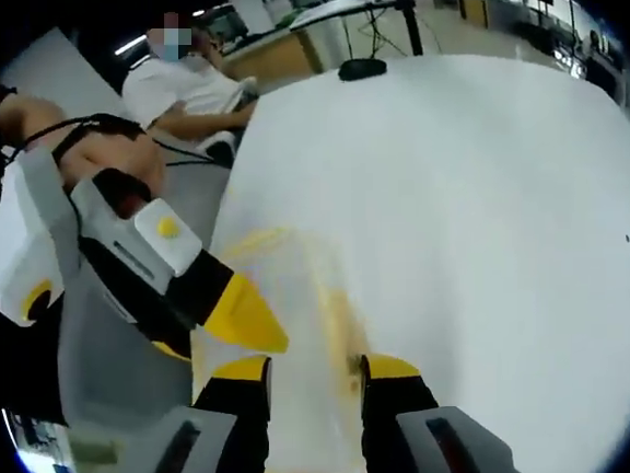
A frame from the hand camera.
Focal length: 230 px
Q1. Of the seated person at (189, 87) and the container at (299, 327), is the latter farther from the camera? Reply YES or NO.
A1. NO

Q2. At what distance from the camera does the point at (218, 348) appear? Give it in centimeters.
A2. ~22.5 cm

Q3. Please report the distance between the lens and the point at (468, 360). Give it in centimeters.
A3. ~13.7 cm

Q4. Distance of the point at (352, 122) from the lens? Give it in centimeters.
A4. ~31.6 cm

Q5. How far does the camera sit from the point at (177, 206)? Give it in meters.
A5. ~0.300 m

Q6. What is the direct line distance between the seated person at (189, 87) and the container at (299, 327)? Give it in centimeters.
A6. ~92.9 cm

